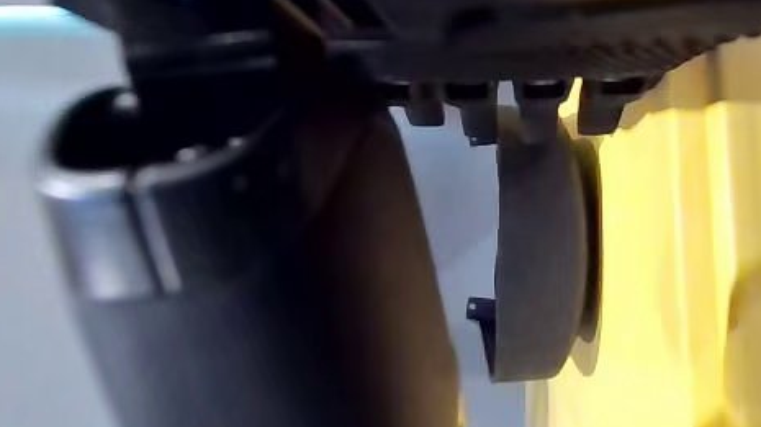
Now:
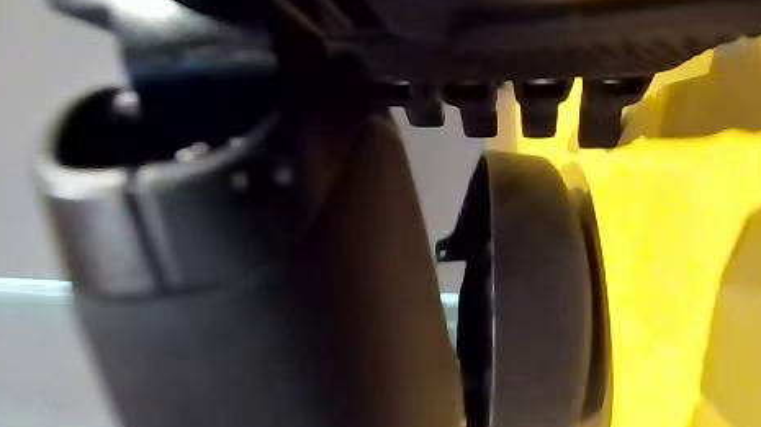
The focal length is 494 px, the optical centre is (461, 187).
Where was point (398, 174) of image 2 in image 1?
on the gripper
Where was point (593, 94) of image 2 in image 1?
on the gripper
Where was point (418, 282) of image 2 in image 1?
on the gripper
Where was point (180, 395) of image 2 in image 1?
on the gripper
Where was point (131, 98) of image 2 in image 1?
on the gripper
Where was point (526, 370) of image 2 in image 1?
out of view
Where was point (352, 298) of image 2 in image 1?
on the gripper
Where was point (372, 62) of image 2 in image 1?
on the gripper
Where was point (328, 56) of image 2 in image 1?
on the gripper
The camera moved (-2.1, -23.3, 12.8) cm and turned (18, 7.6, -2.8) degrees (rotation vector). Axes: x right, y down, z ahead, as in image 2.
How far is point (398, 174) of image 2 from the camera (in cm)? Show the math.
Match in image 1: it moves with the camera, so can't triangulate
Depth: about 6.9 cm
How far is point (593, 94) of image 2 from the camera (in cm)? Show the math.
Match in image 1: it moves with the camera, so can't triangulate
Depth: about 13.1 cm
